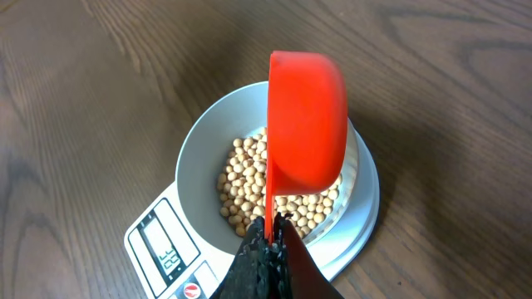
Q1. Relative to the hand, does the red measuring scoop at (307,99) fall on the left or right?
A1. right

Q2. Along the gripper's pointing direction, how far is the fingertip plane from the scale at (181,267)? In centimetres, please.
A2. 9.1

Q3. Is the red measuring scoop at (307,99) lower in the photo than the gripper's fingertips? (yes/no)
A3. no

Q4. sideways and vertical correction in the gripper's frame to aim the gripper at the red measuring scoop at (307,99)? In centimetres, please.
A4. right: 1.6, up: 4.7

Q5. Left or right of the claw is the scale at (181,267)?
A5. left

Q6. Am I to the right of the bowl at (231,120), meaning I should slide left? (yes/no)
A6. yes

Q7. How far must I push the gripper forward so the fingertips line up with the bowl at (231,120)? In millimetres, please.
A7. 130

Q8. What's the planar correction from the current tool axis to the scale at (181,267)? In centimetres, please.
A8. left: 6.9, down: 11.3

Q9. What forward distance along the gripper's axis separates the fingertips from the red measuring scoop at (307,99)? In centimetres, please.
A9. 2.5

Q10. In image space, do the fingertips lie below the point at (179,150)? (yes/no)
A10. yes

